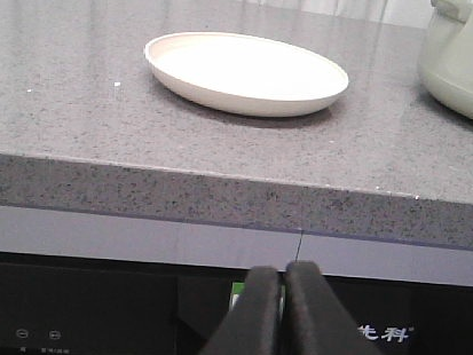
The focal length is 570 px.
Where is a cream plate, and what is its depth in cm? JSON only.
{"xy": [246, 73], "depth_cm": 57.9}
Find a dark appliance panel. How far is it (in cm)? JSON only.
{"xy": [52, 332], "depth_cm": 45.0}
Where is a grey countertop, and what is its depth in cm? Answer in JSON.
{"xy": [63, 126], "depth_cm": 42.1}
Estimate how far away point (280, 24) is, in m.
0.85
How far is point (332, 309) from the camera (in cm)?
9.5
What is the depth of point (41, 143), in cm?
39.1
